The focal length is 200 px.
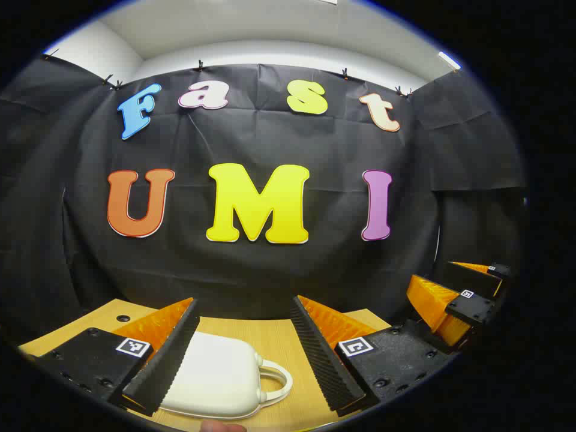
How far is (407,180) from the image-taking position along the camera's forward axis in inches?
29.27

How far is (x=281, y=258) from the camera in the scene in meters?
0.602

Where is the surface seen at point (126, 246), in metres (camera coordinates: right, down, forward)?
(-0.555, 0.126, 0.483)

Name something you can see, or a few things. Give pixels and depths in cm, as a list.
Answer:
- table (282, 342): 44.4 cm

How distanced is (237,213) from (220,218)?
5.8 centimetres

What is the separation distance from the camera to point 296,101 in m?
0.680

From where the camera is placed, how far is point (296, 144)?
0.655 meters

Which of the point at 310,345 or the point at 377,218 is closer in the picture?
the point at 310,345

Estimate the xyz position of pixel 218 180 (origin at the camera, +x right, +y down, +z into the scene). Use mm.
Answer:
(-220, -133, 575)

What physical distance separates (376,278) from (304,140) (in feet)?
2.209

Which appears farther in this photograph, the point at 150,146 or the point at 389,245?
the point at 389,245

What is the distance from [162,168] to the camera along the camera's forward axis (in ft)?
1.796

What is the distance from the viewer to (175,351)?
6.0 centimetres

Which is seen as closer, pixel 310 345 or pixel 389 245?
pixel 310 345

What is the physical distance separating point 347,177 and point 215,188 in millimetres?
471

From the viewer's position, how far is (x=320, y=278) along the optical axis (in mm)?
633

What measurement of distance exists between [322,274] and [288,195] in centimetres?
32.9

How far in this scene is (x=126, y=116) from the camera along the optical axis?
52.2cm
